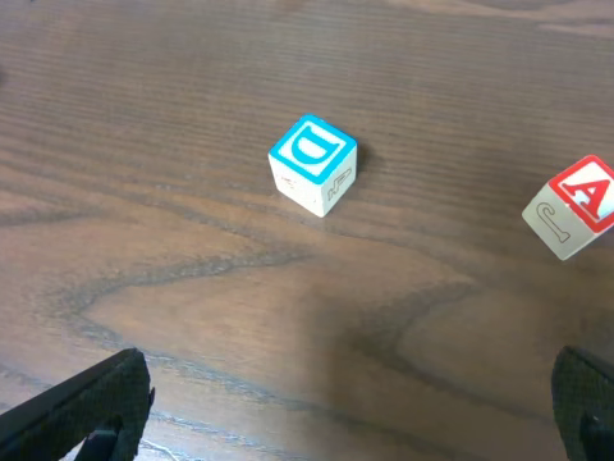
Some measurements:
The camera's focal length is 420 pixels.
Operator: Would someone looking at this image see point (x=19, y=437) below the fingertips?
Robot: Yes.
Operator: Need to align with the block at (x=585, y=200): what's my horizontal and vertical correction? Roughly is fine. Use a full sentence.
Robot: In the plane perpendicular to the gripper's axis, the tool must move to align with the block at (x=585, y=200) by 10 cm to the right and 1 cm up.
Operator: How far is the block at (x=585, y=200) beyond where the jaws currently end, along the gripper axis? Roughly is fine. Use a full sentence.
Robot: The remaining forward travel before the fingers are even with the block at (x=585, y=200) is 9 cm.
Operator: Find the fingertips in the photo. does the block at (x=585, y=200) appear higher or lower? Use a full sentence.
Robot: In the photo, the block at (x=585, y=200) appears higher than the fingertips.
